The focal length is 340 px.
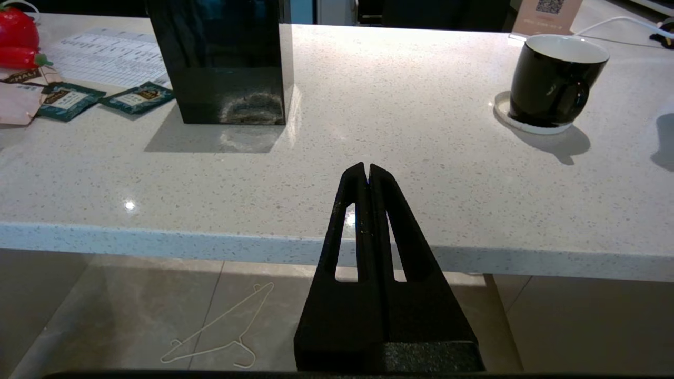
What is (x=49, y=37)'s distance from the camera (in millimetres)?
666

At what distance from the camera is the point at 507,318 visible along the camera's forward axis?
1.093 m

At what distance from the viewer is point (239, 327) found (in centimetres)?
114.5

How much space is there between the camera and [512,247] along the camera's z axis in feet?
1.022

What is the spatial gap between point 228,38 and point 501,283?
1.123 m

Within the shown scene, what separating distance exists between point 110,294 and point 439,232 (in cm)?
131.6

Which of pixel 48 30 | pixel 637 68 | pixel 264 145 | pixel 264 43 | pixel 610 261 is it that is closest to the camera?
pixel 610 261

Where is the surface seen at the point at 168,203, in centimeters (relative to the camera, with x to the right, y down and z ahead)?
(-16.7, 0.9, 34.0)

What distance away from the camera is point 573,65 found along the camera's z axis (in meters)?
0.385

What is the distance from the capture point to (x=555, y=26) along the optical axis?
2.272 feet

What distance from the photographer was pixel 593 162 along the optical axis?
412 mm

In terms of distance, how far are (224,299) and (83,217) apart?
968 millimetres

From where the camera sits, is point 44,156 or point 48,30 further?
point 48,30

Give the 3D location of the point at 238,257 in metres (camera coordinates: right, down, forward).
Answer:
(-0.094, 0.059, 0.325)

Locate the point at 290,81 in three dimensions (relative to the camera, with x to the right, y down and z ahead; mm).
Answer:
(-64, -154, 469)

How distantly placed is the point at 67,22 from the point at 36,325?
0.967 metres

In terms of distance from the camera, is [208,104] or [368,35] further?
[368,35]

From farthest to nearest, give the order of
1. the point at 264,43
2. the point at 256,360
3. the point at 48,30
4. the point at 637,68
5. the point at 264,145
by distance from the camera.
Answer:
the point at 256,360 → the point at 48,30 → the point at 637,68 → the point at 264,145 → the point at 264,43

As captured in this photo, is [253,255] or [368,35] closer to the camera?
[253,255]

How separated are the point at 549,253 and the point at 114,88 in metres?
0.610

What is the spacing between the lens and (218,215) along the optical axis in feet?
1.079

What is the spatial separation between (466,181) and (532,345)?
0.836 meters

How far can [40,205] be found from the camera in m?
0.337
